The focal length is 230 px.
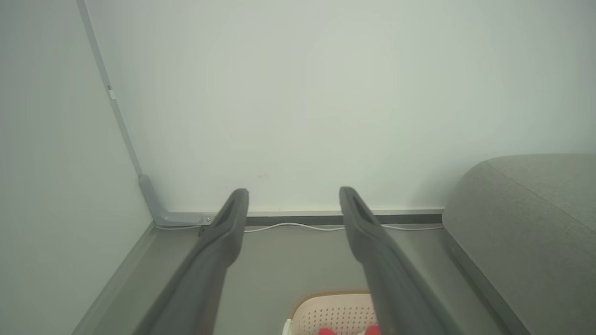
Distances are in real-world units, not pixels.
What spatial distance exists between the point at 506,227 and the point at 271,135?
60.2 centimetres

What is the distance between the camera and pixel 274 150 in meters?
0.71

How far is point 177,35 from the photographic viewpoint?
530mm

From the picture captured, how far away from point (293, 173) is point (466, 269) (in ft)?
1.86

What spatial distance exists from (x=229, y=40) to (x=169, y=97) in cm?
22.4

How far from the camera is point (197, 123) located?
0.65 m

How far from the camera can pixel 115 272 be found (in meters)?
0.60

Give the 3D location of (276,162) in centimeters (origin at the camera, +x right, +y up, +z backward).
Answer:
(-6.1, -0.1, -72.9)

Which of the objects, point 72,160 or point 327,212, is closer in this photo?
point 72,160

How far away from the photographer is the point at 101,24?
0.50m

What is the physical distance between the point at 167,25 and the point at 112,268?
0.63 meters

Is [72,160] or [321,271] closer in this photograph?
[72,160]

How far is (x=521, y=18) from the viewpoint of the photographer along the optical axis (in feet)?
1.69

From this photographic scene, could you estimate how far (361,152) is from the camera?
2.343ft

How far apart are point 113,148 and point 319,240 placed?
0.65 m

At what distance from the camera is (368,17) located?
1.709ft

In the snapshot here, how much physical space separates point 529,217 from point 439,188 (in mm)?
371

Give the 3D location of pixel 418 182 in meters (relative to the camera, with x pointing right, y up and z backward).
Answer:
(0.422, -0.071, -0.778)

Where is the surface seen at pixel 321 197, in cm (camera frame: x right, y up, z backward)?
(9.1, -12.6, -80.8)

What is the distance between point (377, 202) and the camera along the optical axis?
2.693 ft

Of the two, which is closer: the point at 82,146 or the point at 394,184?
the point at 82,146
